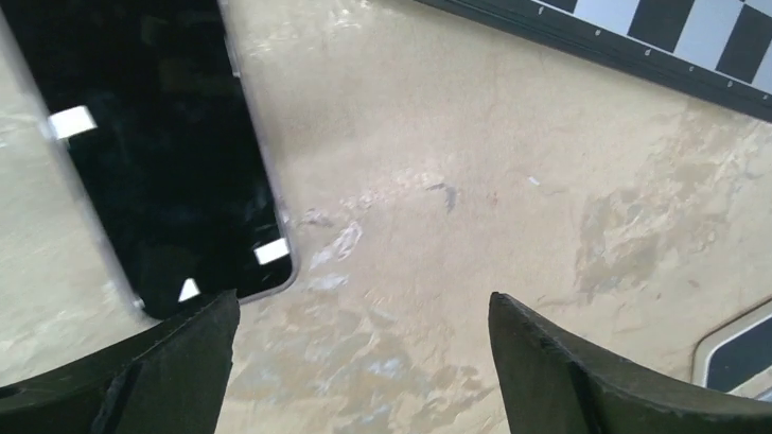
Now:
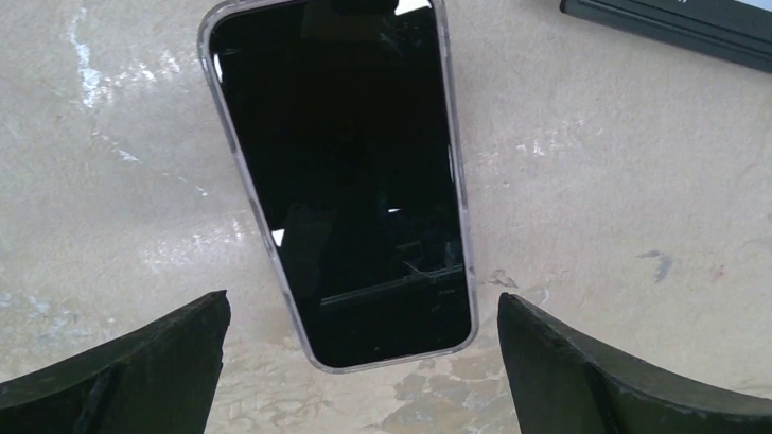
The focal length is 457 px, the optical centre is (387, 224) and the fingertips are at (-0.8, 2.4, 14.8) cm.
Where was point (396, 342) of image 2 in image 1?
[222, 284]
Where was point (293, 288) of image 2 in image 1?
[109, 237]
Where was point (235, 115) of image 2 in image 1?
[24, 54]
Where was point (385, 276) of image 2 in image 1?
[200, 216]
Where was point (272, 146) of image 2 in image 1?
[68, 86]
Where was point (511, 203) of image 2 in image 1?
[309, 143]
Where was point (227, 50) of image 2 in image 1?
out of view
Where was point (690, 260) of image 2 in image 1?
[470, 189]
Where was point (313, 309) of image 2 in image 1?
[134, 258]
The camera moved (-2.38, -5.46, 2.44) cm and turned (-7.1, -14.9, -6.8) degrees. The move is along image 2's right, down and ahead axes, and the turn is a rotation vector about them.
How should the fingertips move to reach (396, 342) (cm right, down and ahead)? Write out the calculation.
In image 1: (222, 284)
Lens distortion: small
Without the rotation = (222, 284) rotated by (7.1, 14.9, 6.8) degrees = (346, 213)
Shift in y = 213 - 342 = -129 px
Pixels from centre = 213 - 224 = -11 px
Depth = (focal length * move down - pixels from centre * move ahead) / shift = (457 * (-5.46) - (-11) * 2.44) / (-129) = (-2495.22 - (-26.84)) / (-129) = -2468.38 / (-129) = 19.1 cm
Right of the camera = (x - centre x) * depth / focal length = (396 - 387) * 19.1 / 457 = 0.4 cm
Down from the camera = (y - centre y) * depth / focal length = (342 - 224) * 19.1 / 457 = 4.9 cm
From the fingertips = (right, down, depth) - fingertips = (0.4, 4.9, 19.1) - (-0.8, 2.4, 14.8) = (1.2, 2.5, 4.3) cm
Is that point where the fingertips would close? no
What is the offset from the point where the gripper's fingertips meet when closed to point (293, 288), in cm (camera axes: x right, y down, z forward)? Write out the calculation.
In image 1: (109, 237)
Lens distortion: small
Without the rotation = (109, 237) rotated by (7.1, 14.9, 6.8) degrees = (254, 159)
Shift in y = 159 - 288 = -129 px
Pixels from centre = 159 - 224 = -65 px
Depth = (focal length * move down - pixels from centre * move ahead) / shift = (457 * (-5.46) - (-65) * 2.44) / (-129) = (-2495.22 - (-158.6)) / (-129) = -2336.62 / (-129) = 18.1 cm
Right of the camera = (x - centre x) * depth / focal length = (293 - 387) * 18.1 / 457 = -3.7 cm
Down from the camera = (y - centre y) * depth / focal length = (288 - 224) * 18.1 / 457 = 2.5 cm
From the fingertips = (right, down, depth) - fingertips = (-3.7, 2.5, 18.1) - (-0.8, 2.4, 14.8) = (-2.9, 0.1, 3.3) cm
Is that point where the fingertips would close? no
